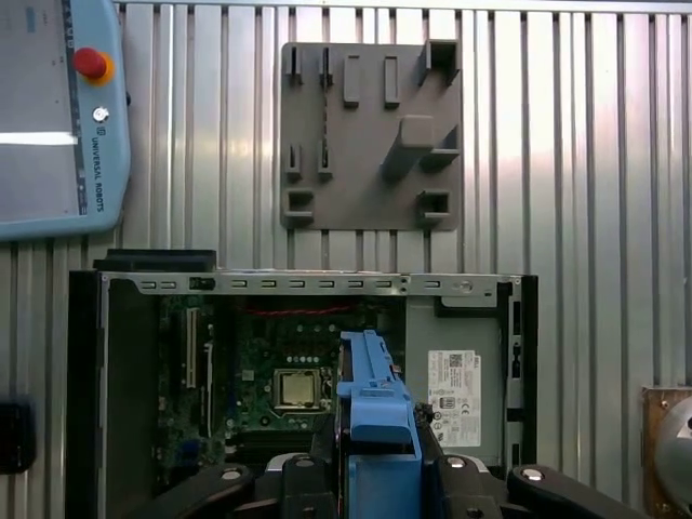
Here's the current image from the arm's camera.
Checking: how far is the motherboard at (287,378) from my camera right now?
Roughly 47.3 centimetres.

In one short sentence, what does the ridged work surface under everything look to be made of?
It looks to be made of bare metal, probably aluminium.

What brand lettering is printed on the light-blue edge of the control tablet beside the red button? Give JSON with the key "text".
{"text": "UNIVERSAL ROBOTS"}

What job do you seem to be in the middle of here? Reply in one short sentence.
I seem to be assembling or taking apart a desktop computer, with a blue plastic part at my gripper.

